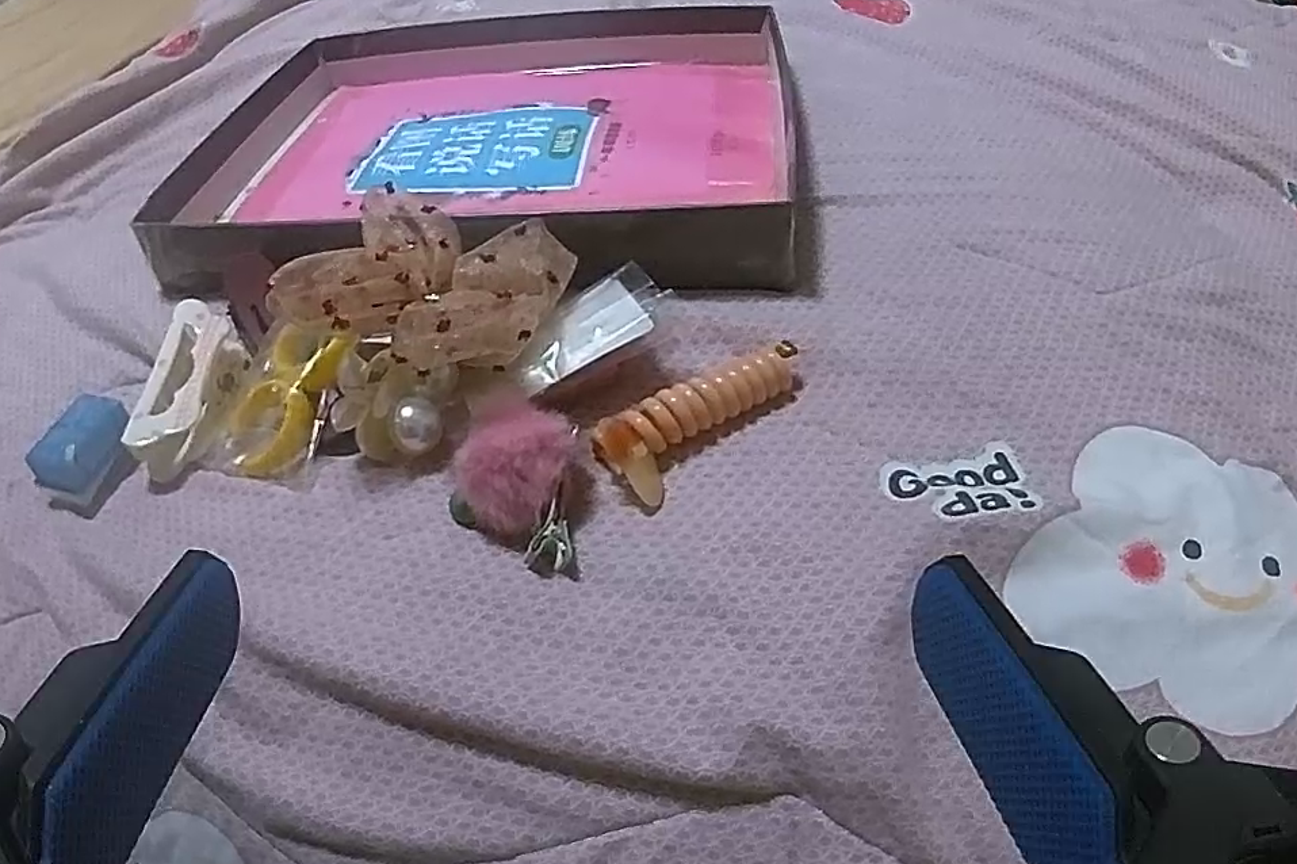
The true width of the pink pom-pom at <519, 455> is 3 centimetres.
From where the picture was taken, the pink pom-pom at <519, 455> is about 24 centimetres away.
